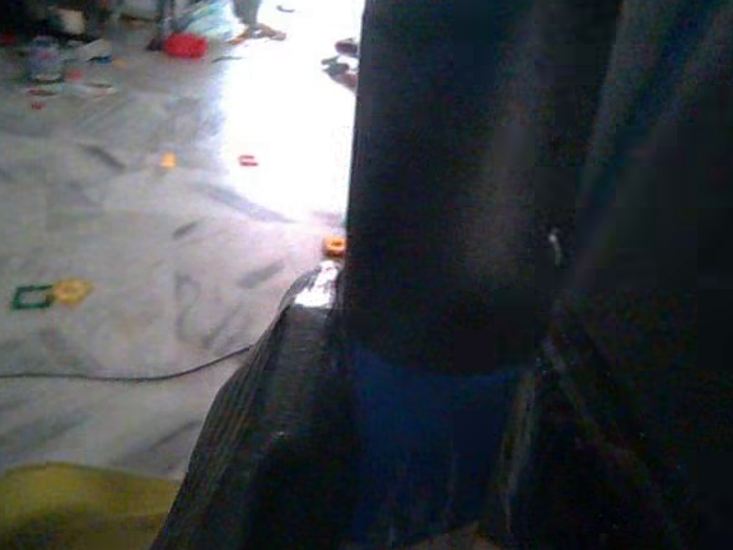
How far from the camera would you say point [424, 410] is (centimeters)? 6.5
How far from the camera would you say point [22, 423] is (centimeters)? 91.7
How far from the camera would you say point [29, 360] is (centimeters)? 101.7
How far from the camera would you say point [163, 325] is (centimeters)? 116.4
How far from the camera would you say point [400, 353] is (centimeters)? 6.3
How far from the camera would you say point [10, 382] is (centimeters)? 97.2
